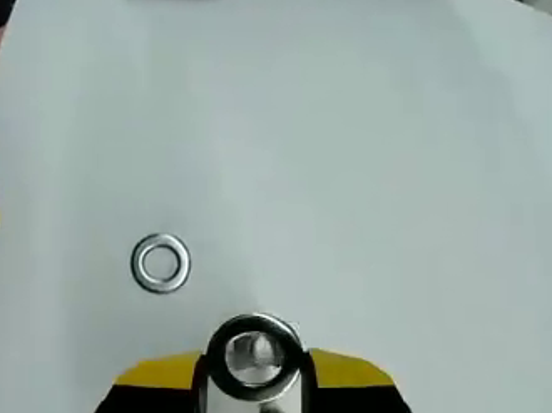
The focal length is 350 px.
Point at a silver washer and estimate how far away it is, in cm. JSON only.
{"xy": [149, 283], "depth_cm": 20.2}
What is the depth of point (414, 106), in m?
0.281
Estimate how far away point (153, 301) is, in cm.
19.9
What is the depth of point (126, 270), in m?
0.204
